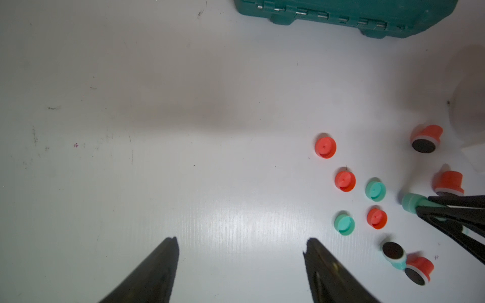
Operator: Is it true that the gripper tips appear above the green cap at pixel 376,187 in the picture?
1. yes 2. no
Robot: 2
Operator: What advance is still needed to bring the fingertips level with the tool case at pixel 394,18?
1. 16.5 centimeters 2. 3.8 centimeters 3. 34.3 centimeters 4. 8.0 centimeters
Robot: 1
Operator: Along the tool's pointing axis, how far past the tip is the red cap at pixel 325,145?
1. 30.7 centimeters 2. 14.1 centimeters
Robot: 2
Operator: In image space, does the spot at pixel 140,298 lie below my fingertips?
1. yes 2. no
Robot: 1
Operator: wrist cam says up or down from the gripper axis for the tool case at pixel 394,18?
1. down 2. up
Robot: 2
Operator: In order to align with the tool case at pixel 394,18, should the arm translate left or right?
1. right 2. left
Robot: 1
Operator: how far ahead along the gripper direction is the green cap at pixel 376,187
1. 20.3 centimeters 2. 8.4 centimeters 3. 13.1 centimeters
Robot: 3
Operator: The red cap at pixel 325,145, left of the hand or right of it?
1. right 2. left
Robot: 1
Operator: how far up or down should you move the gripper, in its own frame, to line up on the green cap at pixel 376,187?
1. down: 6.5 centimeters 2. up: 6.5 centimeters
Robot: 1
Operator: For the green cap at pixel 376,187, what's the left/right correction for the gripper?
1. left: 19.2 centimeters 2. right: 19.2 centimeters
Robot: 2
